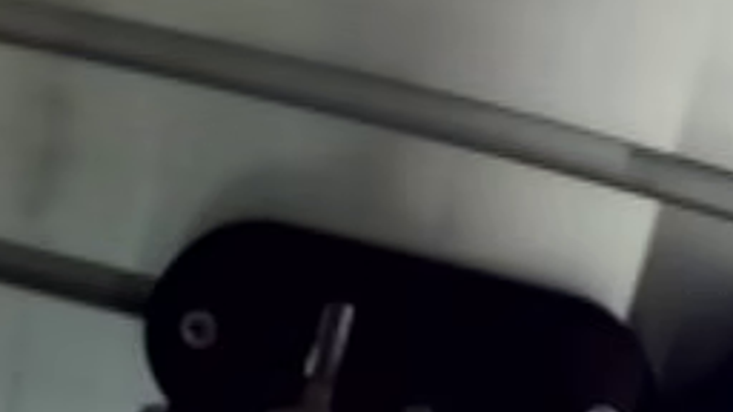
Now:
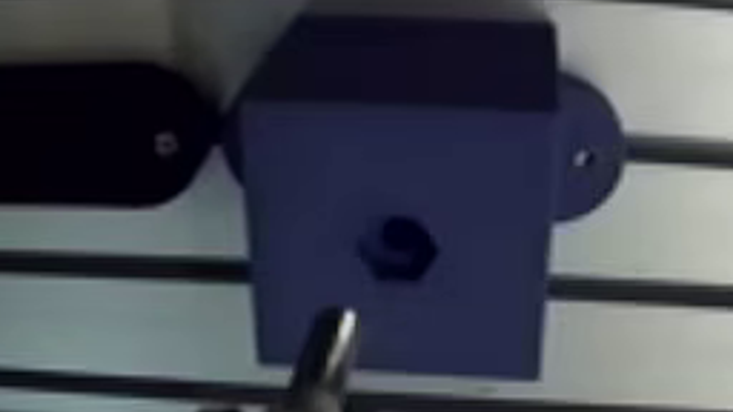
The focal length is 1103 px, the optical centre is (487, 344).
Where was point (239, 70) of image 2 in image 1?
[710, 342]
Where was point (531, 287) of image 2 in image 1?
out of view
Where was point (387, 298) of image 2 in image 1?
out of view
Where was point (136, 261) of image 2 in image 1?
out of view
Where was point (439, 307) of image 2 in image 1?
out of view
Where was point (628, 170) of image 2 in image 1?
out of view
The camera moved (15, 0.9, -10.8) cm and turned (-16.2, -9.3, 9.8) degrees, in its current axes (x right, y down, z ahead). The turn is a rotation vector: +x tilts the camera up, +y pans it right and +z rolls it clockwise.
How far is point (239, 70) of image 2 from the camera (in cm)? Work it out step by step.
Match in image 1: (710, 342)
Lens distortion: too large to triangulate
Depth by eye ≈ 31.5 cm
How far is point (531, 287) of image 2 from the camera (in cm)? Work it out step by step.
Match in image 1: out of view, so can't triangulate
Depth by eye ≈ 27.0 cm
